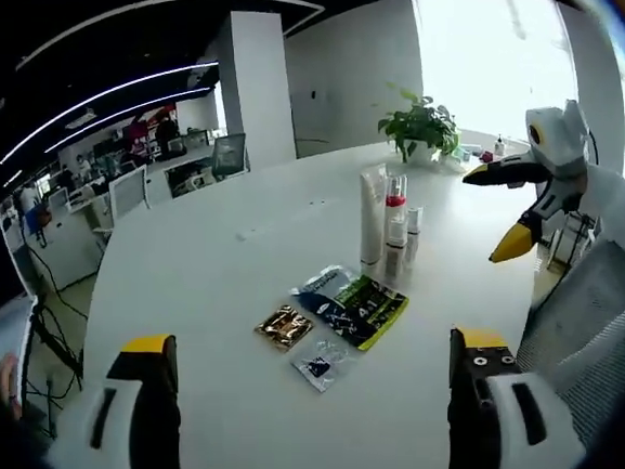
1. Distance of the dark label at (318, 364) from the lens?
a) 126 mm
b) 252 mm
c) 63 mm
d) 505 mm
b) 252 mm
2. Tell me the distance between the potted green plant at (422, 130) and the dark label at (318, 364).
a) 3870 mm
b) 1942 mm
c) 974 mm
c) 974 mm
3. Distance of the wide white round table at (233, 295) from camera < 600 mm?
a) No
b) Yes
b) Yes
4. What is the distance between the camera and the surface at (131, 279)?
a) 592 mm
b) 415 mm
b) 415 mm
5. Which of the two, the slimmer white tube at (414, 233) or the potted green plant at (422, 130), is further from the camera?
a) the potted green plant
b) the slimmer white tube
a) the potted green plant
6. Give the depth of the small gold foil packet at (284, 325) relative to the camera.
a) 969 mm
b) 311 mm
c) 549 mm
b) 311 mm
